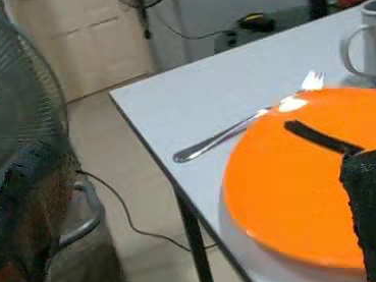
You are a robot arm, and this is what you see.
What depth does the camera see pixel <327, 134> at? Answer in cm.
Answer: around 35.9 cm
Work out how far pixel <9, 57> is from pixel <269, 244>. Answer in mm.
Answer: around 547 mm
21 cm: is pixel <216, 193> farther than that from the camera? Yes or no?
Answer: yes
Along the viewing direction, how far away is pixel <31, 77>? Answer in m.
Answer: around 0.663 m
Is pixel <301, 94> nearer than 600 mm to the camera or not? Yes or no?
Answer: yes
